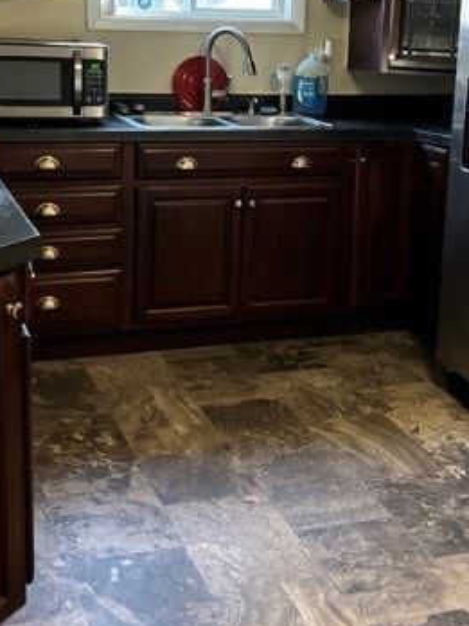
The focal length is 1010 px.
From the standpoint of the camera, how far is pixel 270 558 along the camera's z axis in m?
2.64

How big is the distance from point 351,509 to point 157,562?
587mm

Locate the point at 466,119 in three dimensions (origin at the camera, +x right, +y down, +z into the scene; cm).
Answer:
(80, -67, 340)

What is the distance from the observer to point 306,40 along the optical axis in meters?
4.54

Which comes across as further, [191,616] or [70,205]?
[70,205]

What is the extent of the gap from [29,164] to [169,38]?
3.39ft

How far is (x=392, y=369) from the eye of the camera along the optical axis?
3.97 m

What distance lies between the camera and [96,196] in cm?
381

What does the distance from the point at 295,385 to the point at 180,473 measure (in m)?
0.84

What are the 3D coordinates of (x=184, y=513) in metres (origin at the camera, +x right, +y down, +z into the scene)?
(-0.13, 0.54, 2.86)

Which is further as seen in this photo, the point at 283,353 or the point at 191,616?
the point at 283,353

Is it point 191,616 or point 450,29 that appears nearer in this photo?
point 191,616

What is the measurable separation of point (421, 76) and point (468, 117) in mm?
1183

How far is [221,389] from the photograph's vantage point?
3.75 m

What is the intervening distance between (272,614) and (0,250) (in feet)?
3.57

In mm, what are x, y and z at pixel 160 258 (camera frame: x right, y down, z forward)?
(-286, -218, 3966)

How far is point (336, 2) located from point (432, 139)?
95cm

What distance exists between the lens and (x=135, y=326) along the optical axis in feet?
13.2

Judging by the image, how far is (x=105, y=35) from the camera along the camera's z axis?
14.0ft

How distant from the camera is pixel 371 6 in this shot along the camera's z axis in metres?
4.30

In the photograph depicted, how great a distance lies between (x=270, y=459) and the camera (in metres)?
3.19
